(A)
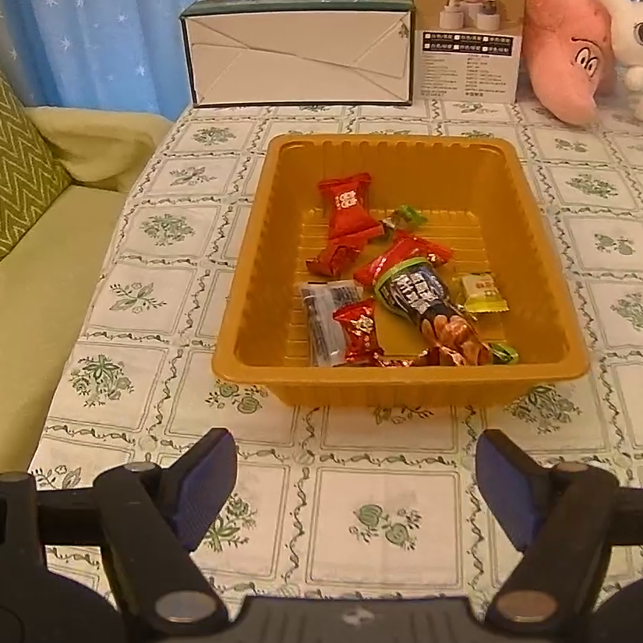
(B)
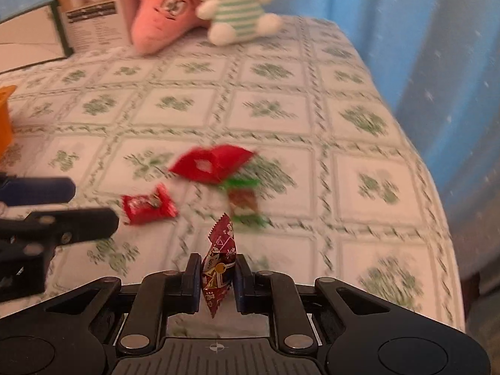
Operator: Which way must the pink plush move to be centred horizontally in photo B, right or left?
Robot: Right
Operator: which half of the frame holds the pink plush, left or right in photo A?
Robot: Right
